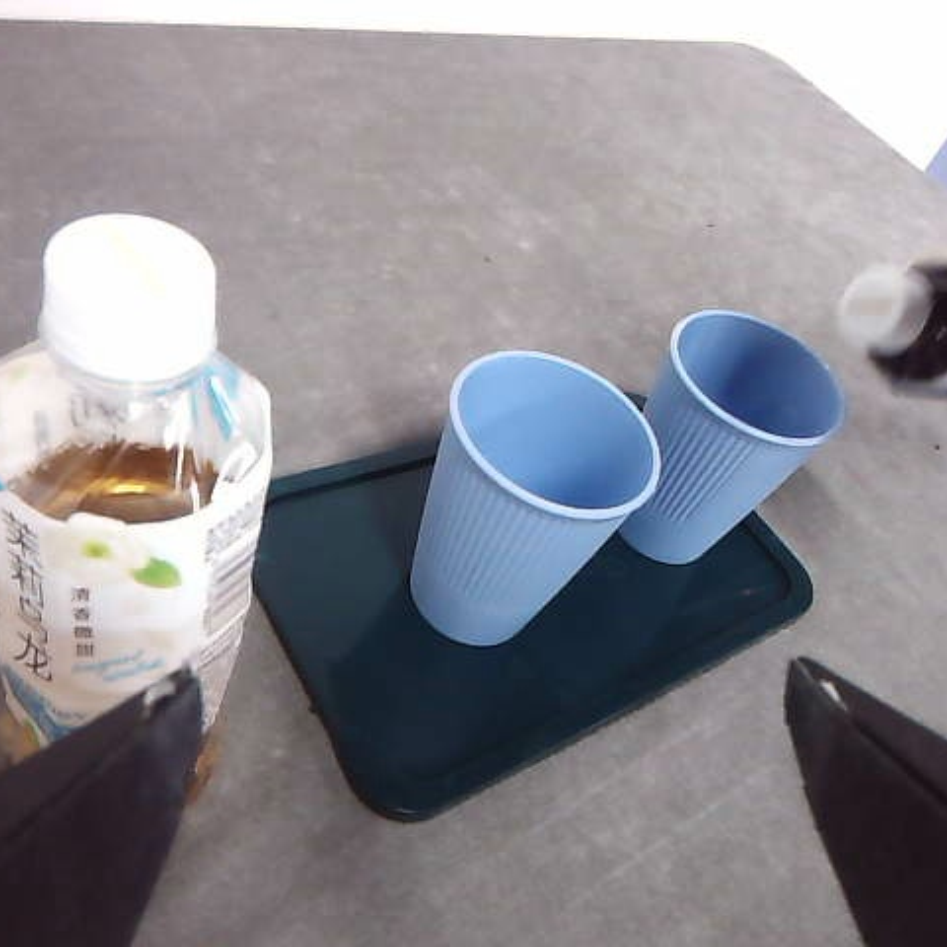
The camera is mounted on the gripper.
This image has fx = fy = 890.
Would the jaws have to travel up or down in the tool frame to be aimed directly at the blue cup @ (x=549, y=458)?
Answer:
It's down in the gripper's frame.
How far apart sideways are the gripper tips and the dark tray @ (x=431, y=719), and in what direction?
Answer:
It comes to 0.027 m to the left.
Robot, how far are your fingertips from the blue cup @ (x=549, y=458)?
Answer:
The gap is 0.261 m.
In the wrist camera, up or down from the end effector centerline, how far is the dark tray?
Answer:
Offset is 0.146 m down.
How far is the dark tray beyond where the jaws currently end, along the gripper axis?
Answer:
Estimated 0.197 m.
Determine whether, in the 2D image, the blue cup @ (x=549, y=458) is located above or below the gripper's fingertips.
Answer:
The blue cup @ (x=549, y=458) appears above the gripper's fingertips in the 2D image.
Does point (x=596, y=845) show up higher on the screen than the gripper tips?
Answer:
No.
